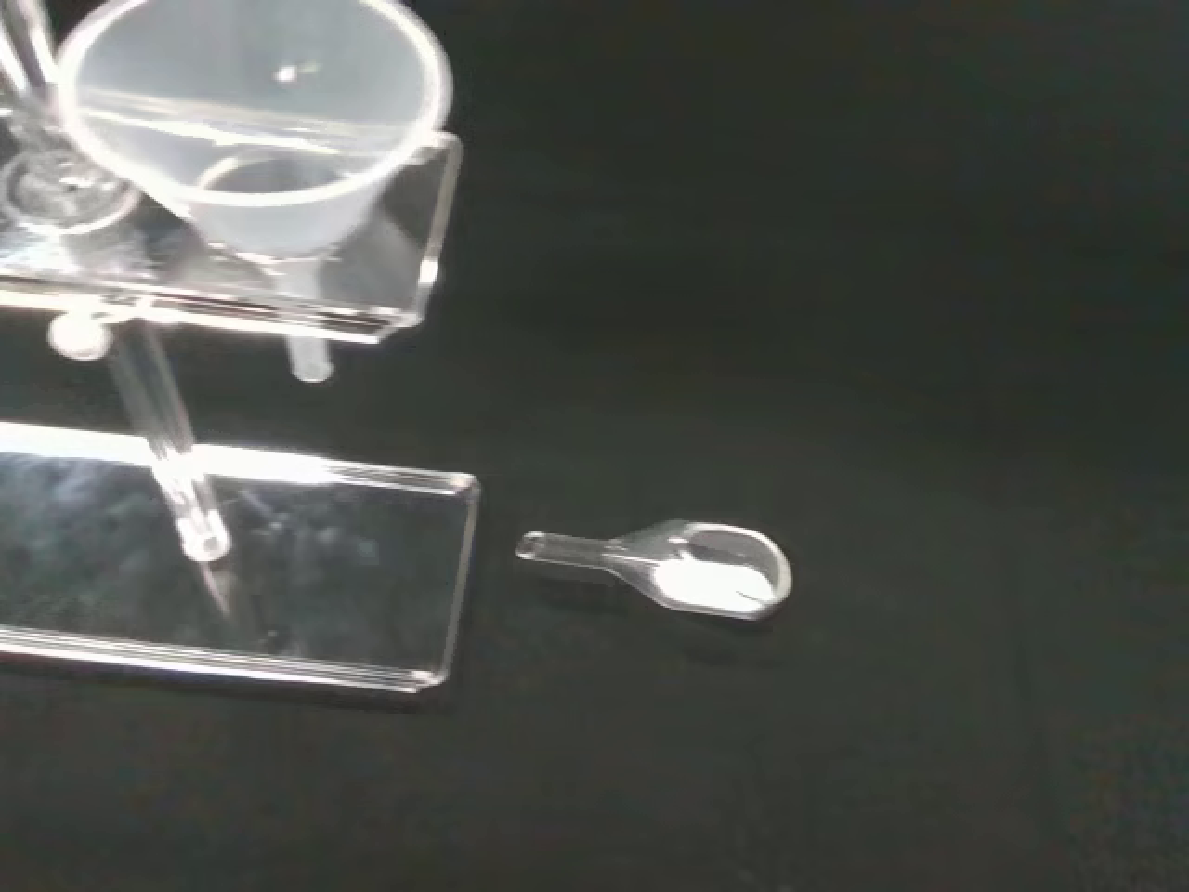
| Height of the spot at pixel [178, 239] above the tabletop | 0.180 m. |
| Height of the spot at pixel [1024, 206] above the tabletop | 0.000 m. |
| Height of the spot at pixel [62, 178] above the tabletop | 0.186 m. |
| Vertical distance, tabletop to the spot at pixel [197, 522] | 0.027 m. |
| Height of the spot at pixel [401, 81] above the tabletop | 0.217 m. |
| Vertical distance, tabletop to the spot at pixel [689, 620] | 0.000 m. |
